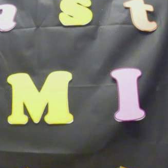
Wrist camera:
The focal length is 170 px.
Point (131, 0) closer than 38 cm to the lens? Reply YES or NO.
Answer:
NO
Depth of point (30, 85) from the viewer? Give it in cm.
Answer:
84.0 cm.
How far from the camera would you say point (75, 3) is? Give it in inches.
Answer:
35.8 in, roughly.
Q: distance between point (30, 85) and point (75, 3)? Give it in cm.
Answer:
Close to 62.5 cm.
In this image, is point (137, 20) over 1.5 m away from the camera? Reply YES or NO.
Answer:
NO
